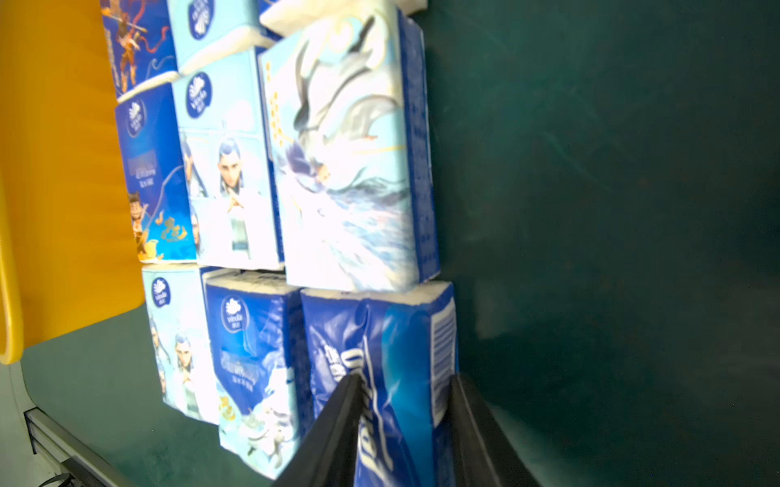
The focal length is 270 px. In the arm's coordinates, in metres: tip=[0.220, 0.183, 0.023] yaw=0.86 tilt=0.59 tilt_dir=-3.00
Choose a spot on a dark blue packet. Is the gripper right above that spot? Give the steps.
Dark blue packet: pixel (405, 358)
Where the gripper would land: (395, 396)
Offset right in the picture: about 0.011 m
Offset up in the picture: about 0.021 m
Picture right, in the arm's axes = (cos(yaw), sin(yaw)) = (cos(0.86), sin(0.86)) = (0.652, 0.758)
Picture up, in the arm's axes = (-sin(yaw), cos(yaw)) = (-0.758, 0.652)
Move = offset right * picture right + offset up * picture up = 0.011 * (0.652, 0.758) + 0.021 * (-0.758, 0.652) = (-0.009, 0.022) m
Goal = tip + move = (0.220, 0.183) + (-0.009, 0.022) = (0.211, 0.205) m
Length of the move = sqrt((-0.009)^2 + 0.022^2) = 0.024 m
Lined up (within 0.02 m)? 0.024 >= 0.02, so no
